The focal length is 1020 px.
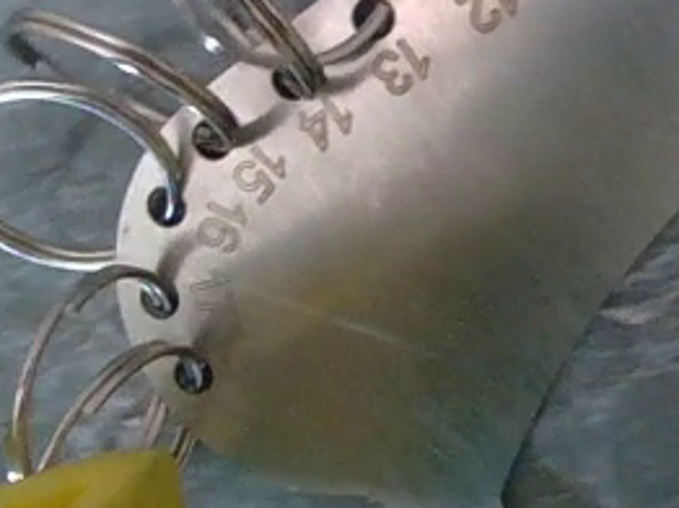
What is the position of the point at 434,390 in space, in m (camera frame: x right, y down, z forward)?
(0.010, 0.013, 0.102)

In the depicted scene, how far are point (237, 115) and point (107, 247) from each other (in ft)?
0.072

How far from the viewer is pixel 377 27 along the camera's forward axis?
9.5 centimetres

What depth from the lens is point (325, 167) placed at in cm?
10.0

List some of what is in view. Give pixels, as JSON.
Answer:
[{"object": "keyring", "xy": [371, 16]}]

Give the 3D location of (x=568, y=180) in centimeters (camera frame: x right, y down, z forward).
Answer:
(2.2, -0.7, 9.5)

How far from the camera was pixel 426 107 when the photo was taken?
0.315 feet

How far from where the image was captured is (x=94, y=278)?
0.112 metres

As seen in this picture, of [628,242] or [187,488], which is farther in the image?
[187,488]

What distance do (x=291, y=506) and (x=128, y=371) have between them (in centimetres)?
2.2

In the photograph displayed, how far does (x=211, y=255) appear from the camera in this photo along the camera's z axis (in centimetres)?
10.6

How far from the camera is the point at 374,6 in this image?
97 mm

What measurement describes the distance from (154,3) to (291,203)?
0.025 m

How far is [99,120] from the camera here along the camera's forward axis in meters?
0.110

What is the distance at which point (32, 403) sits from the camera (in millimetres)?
119

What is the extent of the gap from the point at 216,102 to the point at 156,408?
34 mm
